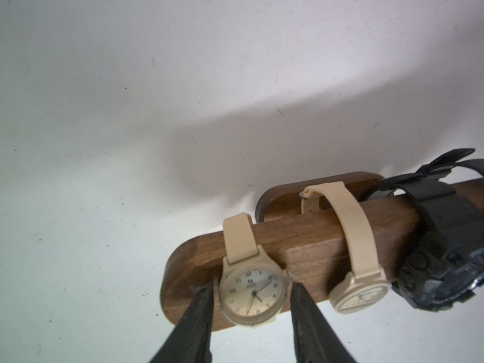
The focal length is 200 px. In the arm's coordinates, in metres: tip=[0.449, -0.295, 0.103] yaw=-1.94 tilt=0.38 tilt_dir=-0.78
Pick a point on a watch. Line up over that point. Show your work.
Watch: pixel (254, 293)
Going straight down, the gripper lands at: (253, 294)
Error right in the picture ≈ 0.000 m
Error up in the picture ≈ 0.003 m
Picture right, in the arm's axes = (cos(yaw), sin(yaw)) = (cos(-1.94), sin(-1.94)) = (-0.361, -0.933)
Picture up, in the arm's axes = (-sin(yaw), cos(yaw)) = (0.933, -0.361)
Move = error right × picture right + error up × picture up = 0.000 × (-0.361, -0.933) + 0.003 × (0.933, -0.361) = (0.003, -0.001) m
Goal = tip + move = (0.449, -0.295) + (0.003, -0.001) = (0.452, -0.296) m
Length of the move = √(0.003² + (-0.001)²) = 0.003 m
Already lined up (within 0.02 m)? 0.003 < 0.02, so yes
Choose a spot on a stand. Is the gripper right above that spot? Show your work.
Stand: pixel (309, 248)
Going straight down, the gripper lands at: (253, 294)
Error right in the picture ≈ 0.027 m
Error up in the picture ≈ 0.018 m
Picture right, in the arm's axes = (cos(yaw), sin(yaw)) = (cos(-1.94), sin(-1.94)) = (-0.361, -0.933)
Picture up, in the arm's axes = (-sin(yaw), cos(yaw)) = (0.933, -0.361)
Move = error right × picture right + error up × picture up = 0.027 × (-0.361, -0.933) + 0.018 × (0.933, -0.361) = (0.007, -0.032) m
Goal = tip + move = (0.449, -0.295) + (0.007, -0.032) = (0.456, -0.327) m
Length of the move = √(0.007² + (-0.032)²) = 0.033 m
Lined up (within 0.02 m)? 0.033 ≥ 0.02, so no
